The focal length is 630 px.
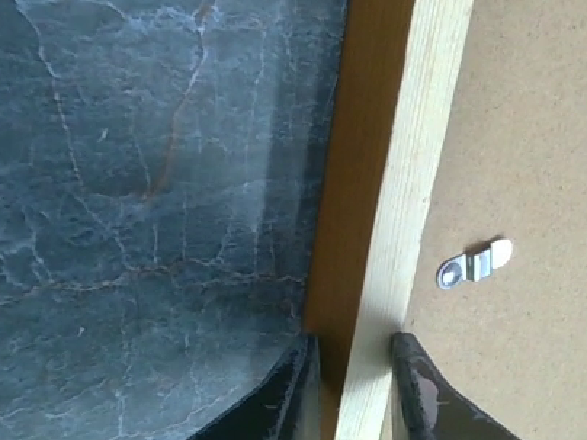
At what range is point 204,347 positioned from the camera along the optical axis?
14.2cm

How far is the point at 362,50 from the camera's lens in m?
0.128

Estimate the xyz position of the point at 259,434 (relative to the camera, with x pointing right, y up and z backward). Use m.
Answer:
(-0.005, -0.030, -0.085)

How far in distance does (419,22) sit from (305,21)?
0.074ft

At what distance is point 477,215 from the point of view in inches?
6.11

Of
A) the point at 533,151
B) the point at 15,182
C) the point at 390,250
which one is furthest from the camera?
the point at 533,151

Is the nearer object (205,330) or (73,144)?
(73,144)

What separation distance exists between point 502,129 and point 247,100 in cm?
6.4

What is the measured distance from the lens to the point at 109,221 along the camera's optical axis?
0.121m

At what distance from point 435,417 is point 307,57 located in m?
0.075

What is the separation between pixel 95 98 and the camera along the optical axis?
0.366 ft

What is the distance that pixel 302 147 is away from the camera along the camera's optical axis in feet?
0.446

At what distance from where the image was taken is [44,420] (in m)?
0.128

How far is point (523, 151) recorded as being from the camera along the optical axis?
156 millimetres

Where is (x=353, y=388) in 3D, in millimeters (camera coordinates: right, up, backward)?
(14, -38, -140)

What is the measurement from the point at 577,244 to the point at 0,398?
15.4 centimetres

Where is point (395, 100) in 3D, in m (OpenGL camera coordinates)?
(0.020, 0.023, -0.121)

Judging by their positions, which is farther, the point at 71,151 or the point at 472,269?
the point at 472,269

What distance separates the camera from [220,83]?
122 mm

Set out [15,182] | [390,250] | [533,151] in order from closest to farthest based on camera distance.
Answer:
[15,182], [390,250], [533,151]

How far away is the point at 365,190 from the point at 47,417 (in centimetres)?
7.9
